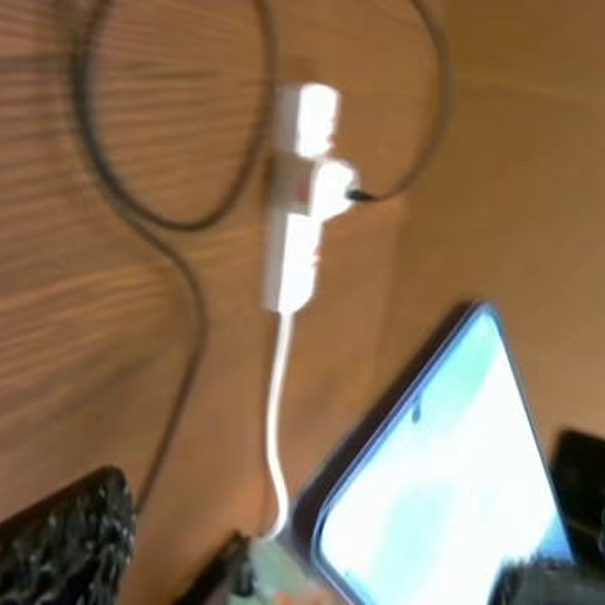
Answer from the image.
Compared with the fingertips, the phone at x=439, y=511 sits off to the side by 0.7 in right.
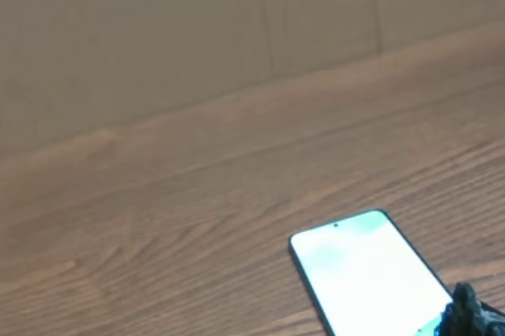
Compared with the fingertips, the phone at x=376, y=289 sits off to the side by 3.9 in right.
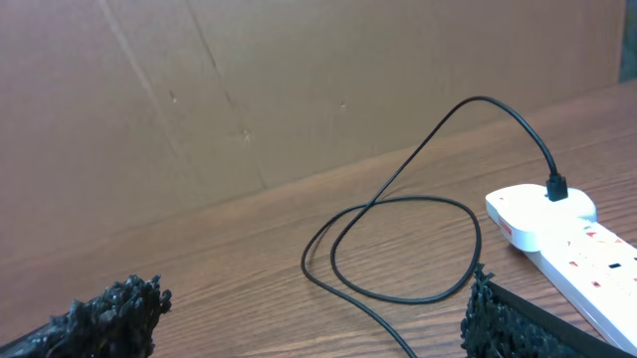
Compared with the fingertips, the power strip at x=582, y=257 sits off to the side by 8.4 in right.
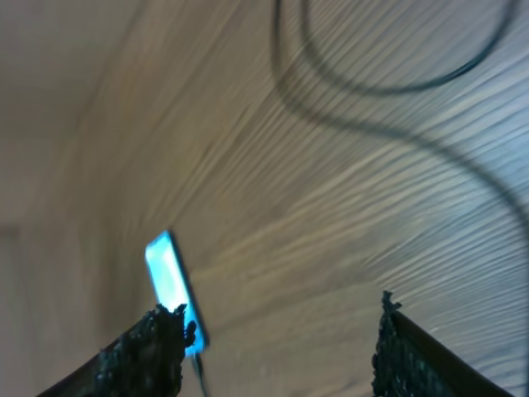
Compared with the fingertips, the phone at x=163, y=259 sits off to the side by 6.5 in left.
